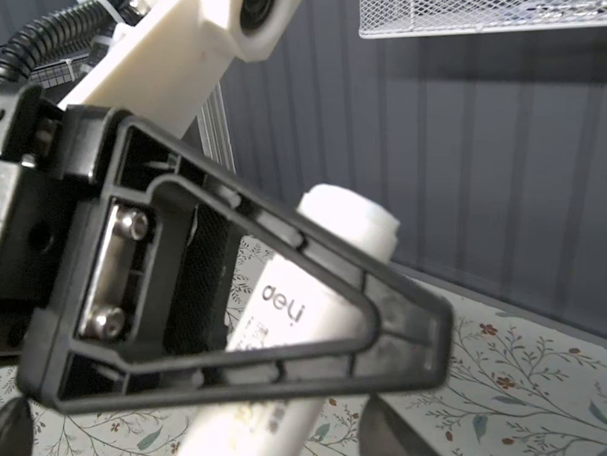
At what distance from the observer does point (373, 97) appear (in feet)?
2.09

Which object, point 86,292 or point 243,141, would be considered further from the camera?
point 243,141

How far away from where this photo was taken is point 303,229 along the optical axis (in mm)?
88

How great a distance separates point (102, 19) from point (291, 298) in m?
0.11

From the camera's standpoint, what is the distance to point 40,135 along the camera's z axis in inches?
3.32

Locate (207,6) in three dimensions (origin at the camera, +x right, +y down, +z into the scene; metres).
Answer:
(-0.029, -0.063, 0.115)

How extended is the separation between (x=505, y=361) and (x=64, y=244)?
1.848 ft

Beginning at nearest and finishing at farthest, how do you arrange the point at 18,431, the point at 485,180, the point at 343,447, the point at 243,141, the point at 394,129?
the point at 18,431, the point at 343,447, the point at 485,180, the point at 394,129, the point at 243,141

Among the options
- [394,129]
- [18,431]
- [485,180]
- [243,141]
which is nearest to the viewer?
[18,431]

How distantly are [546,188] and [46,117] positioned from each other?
583 mm

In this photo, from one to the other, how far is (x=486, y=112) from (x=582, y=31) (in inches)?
4.49

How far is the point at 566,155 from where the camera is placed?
534 millimetres

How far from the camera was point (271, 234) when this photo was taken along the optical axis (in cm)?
8.9

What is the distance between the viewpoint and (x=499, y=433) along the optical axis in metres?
0.49

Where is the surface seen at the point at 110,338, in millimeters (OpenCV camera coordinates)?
(-43, 23, 85)

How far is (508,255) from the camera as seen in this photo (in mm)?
632

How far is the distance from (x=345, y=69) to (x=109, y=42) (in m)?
0.56

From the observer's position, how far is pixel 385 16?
1.433 ft

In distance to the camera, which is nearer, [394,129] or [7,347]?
[7,347]

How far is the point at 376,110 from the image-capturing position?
64.4 cm

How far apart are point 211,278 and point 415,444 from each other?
0.07m

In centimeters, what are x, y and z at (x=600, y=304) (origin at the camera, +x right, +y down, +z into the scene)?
(33.2, 7.8, 59.5)
